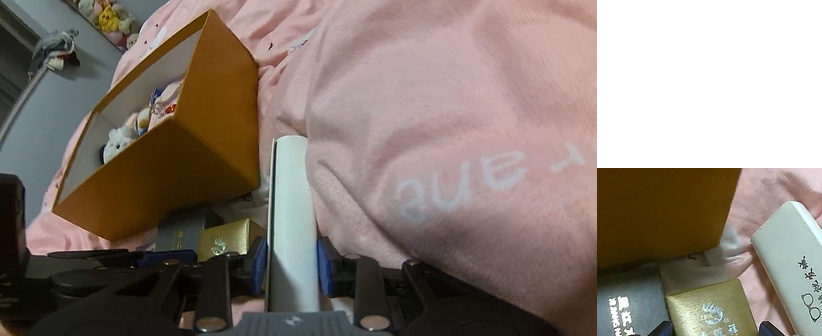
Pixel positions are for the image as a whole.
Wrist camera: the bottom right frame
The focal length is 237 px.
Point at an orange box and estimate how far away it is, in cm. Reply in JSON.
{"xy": [598, 211], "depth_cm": 11.3}
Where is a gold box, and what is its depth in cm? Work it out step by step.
Pixel: (712, 322)
Opposite edges: (674, 335), (751, 313)
Apparent span = sqrt((751 - 674)^2 + (335 - 313)^2) = 80 px
Physical span ≈ 5.2 cm
Depth = focal length * physical span / apparent span = 237 * 5.2 / 80 = 15.4 cm
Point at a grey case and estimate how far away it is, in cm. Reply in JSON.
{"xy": [617, 303], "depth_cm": 16.3}
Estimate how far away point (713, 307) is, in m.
0.15
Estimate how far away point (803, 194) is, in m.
0.16
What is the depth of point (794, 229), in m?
0.16
